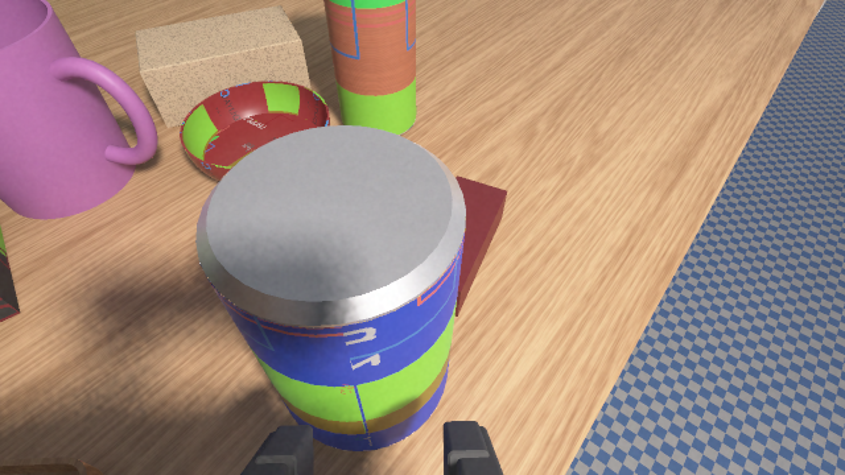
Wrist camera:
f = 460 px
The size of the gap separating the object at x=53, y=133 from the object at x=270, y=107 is 1.3cm.
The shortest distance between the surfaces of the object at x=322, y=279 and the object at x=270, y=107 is 9.0cm.
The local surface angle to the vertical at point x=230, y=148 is 90 degrees.
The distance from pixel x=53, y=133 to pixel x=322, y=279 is 21.9cm.
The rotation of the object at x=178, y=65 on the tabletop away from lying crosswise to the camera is 25 degrees.
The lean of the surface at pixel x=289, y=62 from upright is 0 degrees.
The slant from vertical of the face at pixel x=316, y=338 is 0 degrees.
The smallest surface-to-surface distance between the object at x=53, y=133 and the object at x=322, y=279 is 13.0cm.
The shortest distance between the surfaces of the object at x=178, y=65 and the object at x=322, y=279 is 18.8cm.
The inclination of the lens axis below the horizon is 50 degrees.
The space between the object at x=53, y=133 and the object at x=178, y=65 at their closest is 2.6cm.
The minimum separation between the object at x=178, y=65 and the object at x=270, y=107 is 0.7cm.
